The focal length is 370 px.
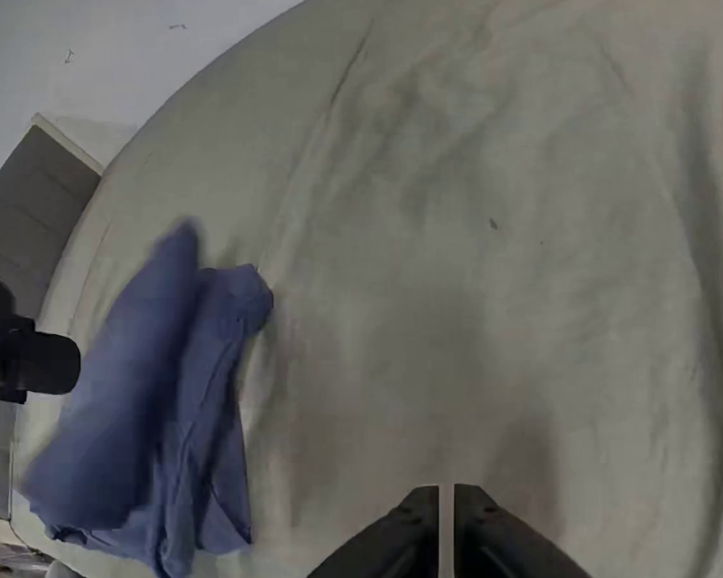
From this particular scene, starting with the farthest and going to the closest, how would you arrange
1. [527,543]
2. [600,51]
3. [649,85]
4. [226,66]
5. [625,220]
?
[226,66] > [600,51] > [649,85] > [625,220] > [527,543]

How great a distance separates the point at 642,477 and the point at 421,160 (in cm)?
19.2

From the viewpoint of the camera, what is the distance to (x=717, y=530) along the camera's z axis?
0.196 ft

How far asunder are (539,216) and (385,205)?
0.084 metres

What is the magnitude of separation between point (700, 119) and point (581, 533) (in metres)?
0.219

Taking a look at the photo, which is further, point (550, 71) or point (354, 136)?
point (354, 136)

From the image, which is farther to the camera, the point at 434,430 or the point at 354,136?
the point at 354,136

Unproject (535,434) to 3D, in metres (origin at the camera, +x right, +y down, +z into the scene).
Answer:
(0.060, 0.051, 0.111)

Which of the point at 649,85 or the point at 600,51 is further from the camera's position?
the point at 600,51

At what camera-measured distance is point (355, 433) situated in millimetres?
147

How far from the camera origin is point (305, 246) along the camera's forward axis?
21.9 cm

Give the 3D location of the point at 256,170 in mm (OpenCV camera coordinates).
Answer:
(-93, -102, 306)

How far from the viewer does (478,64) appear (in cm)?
23.6

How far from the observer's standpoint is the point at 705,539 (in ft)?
0.199

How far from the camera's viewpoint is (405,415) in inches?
5.50

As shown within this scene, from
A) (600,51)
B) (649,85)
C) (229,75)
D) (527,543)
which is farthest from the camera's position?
(229,75)

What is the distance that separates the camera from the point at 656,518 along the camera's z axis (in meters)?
0.075

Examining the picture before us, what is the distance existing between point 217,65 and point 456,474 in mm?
1030

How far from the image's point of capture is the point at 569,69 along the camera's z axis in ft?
0.631

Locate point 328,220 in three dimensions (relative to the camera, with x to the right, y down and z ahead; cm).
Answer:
(-2.1, -4.1, 21.9)

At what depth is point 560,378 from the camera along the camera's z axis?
0.115 m

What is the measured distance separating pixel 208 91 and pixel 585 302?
76.8 cm

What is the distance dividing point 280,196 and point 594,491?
0.838 ft
